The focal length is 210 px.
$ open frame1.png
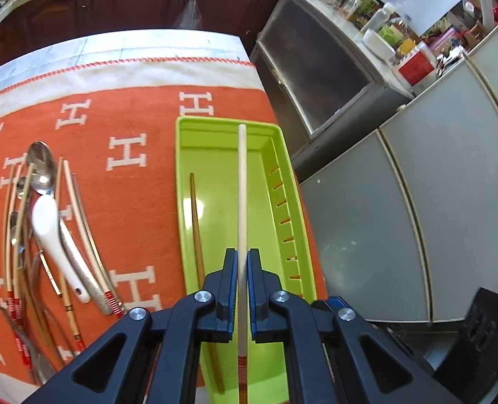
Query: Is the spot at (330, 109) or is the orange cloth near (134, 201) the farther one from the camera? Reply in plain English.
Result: The spot at (330, 109) is further away.
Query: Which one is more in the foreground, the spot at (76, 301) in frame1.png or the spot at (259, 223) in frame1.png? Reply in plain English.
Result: Looks like the spot at (76, 301) in frame1.png.
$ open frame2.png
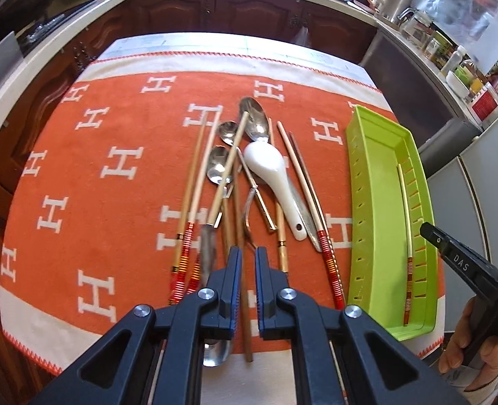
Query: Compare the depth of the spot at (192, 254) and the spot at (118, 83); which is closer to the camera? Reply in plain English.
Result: It's the spot at (192, 254).
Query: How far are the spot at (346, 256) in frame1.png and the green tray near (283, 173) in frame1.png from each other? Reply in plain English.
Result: Approximately 53.7 cm.
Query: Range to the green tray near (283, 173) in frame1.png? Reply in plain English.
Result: The green tray near (283, 173) in frame1.png sits about 23.5 cm away.
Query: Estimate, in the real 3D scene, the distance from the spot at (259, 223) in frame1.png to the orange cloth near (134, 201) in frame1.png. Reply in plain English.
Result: Around 13.7 cm.
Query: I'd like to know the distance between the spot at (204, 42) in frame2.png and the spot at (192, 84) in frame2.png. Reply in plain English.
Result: 17.7 cm or so.
